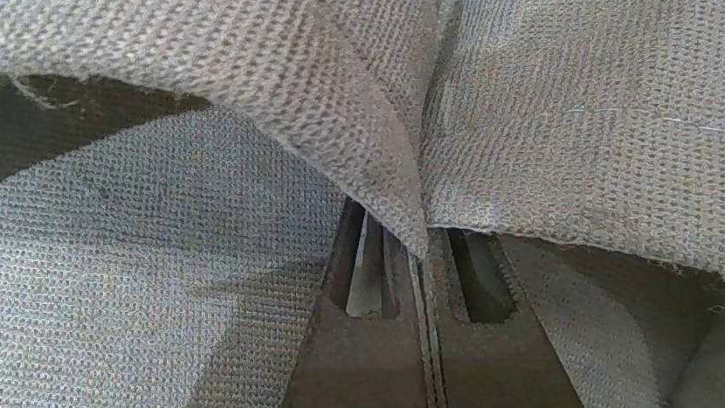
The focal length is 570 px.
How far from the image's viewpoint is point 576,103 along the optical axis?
4.51 inches

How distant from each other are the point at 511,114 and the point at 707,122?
36mm

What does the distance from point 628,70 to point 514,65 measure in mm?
23

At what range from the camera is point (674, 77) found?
0.372ft

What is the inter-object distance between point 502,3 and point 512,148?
0.124 ft

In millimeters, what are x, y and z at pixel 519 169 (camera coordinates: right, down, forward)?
(30, -7, 111)

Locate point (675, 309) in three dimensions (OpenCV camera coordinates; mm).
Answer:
(86, 29, 158)

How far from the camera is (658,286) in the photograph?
0.16 metres

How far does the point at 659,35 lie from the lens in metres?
0.12

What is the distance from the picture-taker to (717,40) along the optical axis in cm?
11.6

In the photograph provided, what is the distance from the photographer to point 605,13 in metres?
0.12

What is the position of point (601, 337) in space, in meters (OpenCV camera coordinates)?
(0.064, 0.035, 0.153)

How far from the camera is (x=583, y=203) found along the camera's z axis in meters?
0.10

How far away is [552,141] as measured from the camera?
0.367ft

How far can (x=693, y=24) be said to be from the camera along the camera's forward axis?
0.12 m
